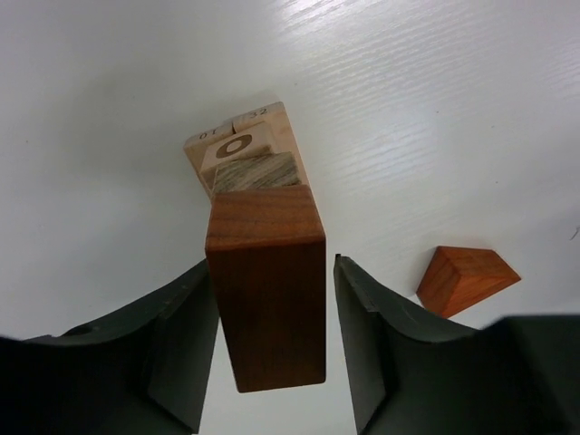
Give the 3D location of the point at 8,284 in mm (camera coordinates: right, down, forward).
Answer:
(-167, 39, 206)

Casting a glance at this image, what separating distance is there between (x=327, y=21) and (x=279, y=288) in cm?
12.2

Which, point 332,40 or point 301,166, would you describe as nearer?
point 332,40

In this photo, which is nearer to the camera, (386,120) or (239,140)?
(239,140)

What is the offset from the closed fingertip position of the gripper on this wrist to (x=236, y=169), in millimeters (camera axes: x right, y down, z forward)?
(-14, -36, -22)

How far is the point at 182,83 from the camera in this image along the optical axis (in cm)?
16.0

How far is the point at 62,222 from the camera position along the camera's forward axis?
0.620ft

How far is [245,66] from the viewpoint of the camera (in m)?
0.159

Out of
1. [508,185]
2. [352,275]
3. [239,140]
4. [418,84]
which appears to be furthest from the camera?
[508,185]

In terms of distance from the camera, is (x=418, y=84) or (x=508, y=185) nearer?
(x=418, y=84)

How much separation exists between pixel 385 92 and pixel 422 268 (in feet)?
0.396

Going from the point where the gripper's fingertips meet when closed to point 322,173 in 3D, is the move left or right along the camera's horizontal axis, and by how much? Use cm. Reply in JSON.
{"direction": "right", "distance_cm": 2.2}

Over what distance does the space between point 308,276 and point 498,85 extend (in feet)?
0.504

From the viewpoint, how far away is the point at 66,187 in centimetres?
17.9

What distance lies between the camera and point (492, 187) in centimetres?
20.7

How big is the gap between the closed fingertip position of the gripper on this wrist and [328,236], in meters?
0.070

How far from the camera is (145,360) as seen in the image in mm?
73

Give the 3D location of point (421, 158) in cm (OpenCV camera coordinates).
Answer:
(7.0, -3.2, 19.2)

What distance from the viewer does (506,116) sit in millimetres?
185

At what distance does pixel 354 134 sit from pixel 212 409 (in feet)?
0.820

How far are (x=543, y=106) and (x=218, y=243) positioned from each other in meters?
0.190

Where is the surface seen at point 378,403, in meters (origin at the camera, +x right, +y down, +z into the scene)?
(0.018, 0.040, 0.076)

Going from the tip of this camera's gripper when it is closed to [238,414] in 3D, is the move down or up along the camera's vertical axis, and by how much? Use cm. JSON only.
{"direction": "down", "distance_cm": 14.9}

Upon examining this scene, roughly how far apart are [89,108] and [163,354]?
5.10 inches

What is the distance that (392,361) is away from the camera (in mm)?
64

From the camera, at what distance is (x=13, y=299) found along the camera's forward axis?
0.696 ft

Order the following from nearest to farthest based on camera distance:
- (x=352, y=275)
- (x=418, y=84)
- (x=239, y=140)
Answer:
1. (x=352, y=275)
2. (x=239, y=140)
3. (x=418, y=84)
